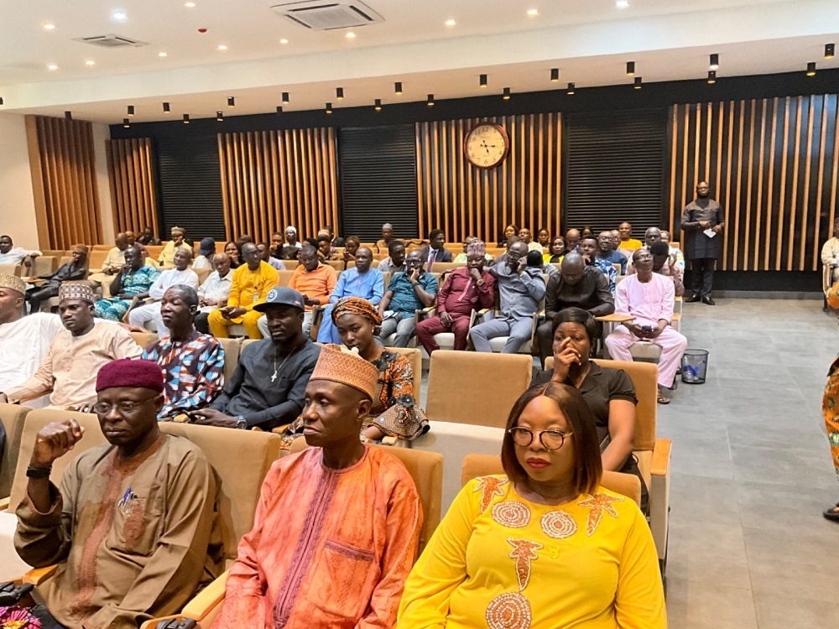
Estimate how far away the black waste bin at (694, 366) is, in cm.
586.7
